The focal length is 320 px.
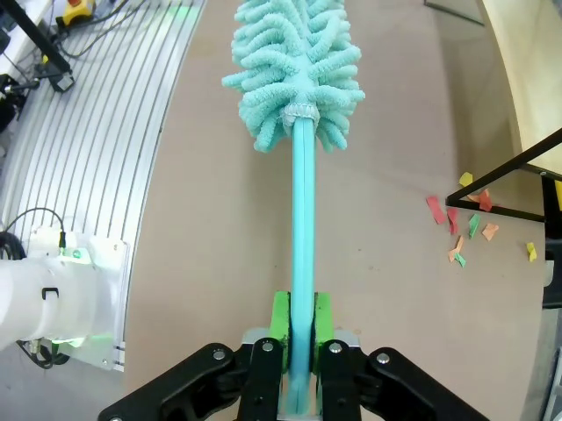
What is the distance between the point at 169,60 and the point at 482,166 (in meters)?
0.63

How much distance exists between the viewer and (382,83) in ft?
1.37

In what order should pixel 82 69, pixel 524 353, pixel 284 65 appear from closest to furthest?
pixel 284 65 < pixel 524 353 < pixel 82 69

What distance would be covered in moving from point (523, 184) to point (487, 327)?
0.23 metres

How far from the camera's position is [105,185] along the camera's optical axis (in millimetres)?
535

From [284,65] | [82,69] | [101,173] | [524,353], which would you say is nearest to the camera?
[284,65]

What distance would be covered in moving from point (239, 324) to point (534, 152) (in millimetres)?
358

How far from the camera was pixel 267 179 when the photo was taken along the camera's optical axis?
1.281 ft

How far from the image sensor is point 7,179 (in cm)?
53.8

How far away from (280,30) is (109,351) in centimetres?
55.9

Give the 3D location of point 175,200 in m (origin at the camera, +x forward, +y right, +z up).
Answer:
(0.385, -0.133, 0.023)

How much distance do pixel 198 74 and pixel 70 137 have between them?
354mm

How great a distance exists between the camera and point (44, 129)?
1.842 ft

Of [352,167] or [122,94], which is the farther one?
[122,94]

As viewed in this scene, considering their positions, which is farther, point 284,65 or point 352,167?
point 352,167

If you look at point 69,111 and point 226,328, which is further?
point 69,111

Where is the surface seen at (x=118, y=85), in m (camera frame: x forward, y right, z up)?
(0.579, -0.350, 0.286)

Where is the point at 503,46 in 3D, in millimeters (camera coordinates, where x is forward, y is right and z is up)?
(252, 249, 193)

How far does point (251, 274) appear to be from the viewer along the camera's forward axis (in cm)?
36.8

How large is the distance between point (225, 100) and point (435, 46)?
1.195ft

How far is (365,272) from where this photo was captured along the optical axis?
368 mm

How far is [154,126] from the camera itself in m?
0.56

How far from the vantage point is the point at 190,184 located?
1.278 feet
